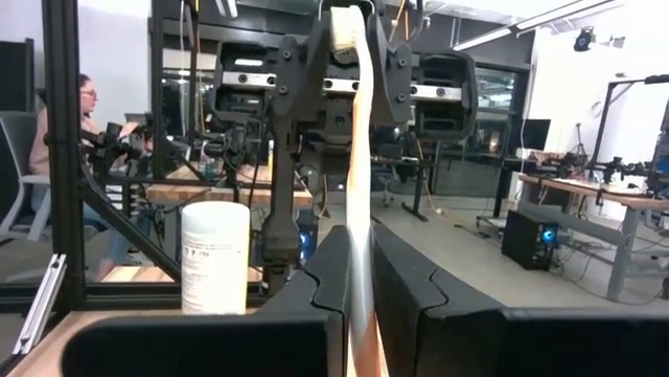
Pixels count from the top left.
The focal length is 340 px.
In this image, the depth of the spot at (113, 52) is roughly three hundred fifty-one centimetres.
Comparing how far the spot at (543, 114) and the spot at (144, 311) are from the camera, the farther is the spot at (543, 114).
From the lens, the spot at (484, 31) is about five hundred seventeen centimetres away.
